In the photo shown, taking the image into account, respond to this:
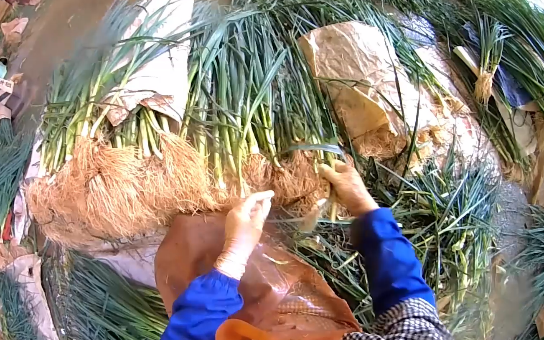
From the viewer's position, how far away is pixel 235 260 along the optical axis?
0.418m

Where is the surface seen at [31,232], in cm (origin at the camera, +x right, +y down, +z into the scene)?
(-149.9, 33.5, 103.5)

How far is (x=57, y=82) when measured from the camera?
464 millimetres

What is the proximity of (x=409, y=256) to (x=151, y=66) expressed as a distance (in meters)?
0.651

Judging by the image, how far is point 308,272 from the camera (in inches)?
21.72

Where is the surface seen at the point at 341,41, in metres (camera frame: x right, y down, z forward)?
(0.223, -0.404, 0.709)

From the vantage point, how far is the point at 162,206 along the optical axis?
1.640 ft

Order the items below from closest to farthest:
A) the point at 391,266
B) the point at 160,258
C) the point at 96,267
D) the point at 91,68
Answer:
the point at 391,266 → the point at 91,68 → the point at 160,258 → the point at 96,267

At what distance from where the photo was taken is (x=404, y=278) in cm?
38.4

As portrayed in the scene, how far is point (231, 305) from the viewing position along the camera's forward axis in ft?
1.286

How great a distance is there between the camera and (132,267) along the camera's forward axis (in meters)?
0.819

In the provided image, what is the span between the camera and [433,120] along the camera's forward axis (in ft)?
2.193

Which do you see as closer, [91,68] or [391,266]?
[391,266]

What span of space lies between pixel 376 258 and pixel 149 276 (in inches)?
31.78

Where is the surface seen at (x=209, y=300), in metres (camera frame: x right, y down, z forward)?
(-0.098, 0.209, 0.367)

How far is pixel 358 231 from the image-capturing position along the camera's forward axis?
0.479 metres

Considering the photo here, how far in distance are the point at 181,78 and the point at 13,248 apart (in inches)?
63.50

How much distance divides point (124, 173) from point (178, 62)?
28.6 cm

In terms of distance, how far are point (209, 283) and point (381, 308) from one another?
0.312m

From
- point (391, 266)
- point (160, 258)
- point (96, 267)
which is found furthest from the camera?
point (96, 267)

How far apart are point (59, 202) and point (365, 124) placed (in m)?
0.772

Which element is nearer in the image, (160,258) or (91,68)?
(91,68)
